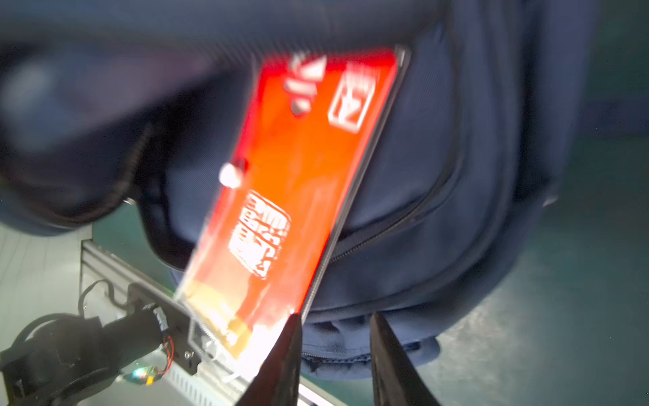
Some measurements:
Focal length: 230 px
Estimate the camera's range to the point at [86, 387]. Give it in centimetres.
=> 26.6 cm
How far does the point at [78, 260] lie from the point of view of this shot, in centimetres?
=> 50.4 cm
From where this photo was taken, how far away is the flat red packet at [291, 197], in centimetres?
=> 12.6 cm
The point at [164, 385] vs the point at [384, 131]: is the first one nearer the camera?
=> no
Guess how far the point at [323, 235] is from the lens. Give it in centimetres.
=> 12.0 cm
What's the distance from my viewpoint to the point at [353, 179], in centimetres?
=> 11.4 cm
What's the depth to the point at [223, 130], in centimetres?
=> 15.6 cm
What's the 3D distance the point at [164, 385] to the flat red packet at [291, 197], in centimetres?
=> 48.3 cm
